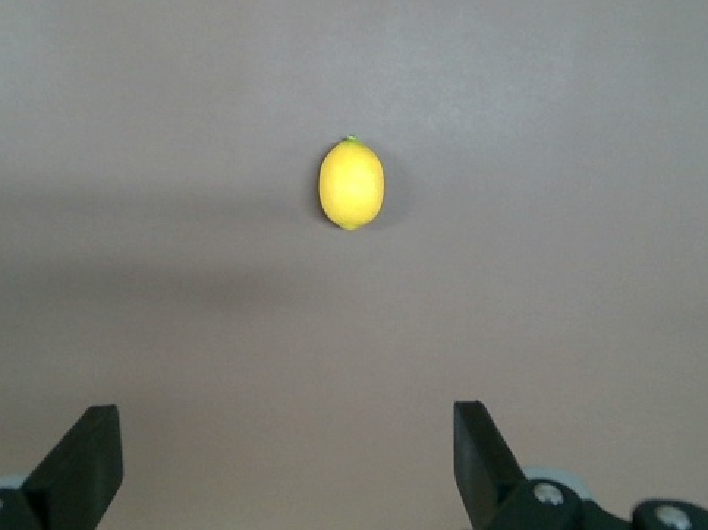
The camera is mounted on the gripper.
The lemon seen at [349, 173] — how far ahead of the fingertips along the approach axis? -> 0.380 metres along the approach axis.
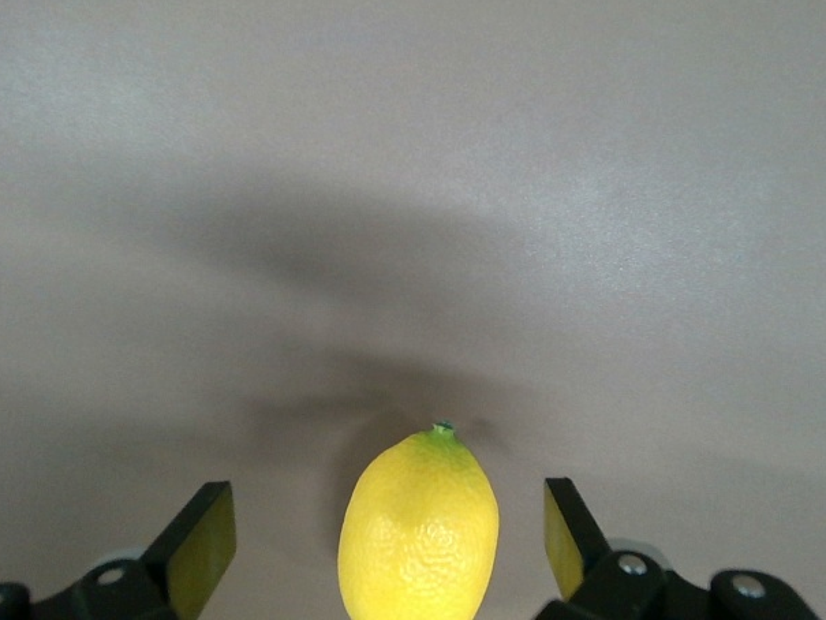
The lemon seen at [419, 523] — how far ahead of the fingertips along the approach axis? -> 0.008 metres along the approach axis.
